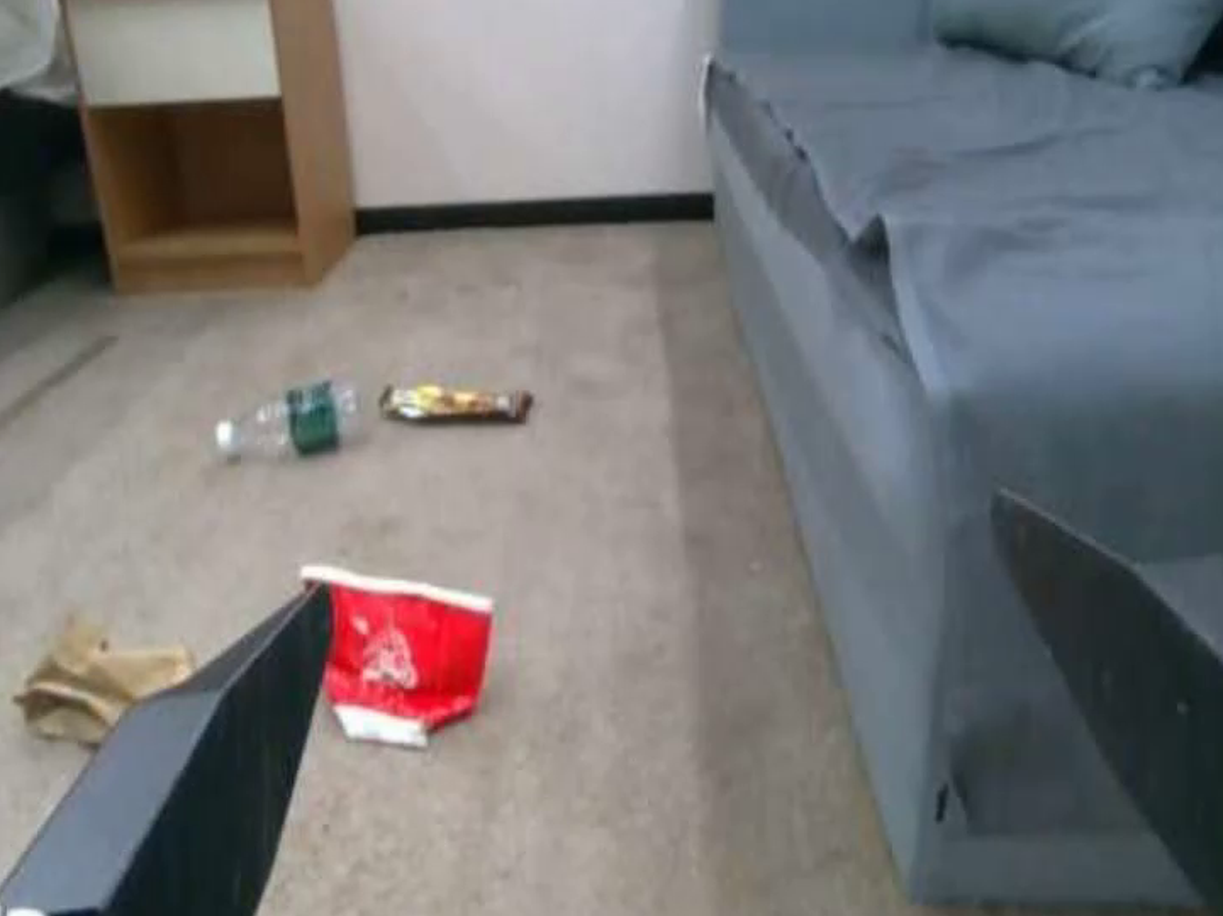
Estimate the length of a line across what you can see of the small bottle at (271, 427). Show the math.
Physical size ≈ 17.3 cm
Edges: (216, 439), (359, 409)
Size in the image = √((359 - 216)² + (439 - 409)²) = 146 px
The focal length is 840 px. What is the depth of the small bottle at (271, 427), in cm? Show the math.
Depth = focal length × physical size / size in the image = 840 × 17.3 / 146 = 99.5 cm
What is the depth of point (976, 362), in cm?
38.2
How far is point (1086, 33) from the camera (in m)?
1.023
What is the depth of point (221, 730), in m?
0.096
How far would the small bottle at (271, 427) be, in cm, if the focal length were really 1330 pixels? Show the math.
Depth = focal length × physical size / size in the image = 1330 × 17.3 / 146 = 157.6 cm
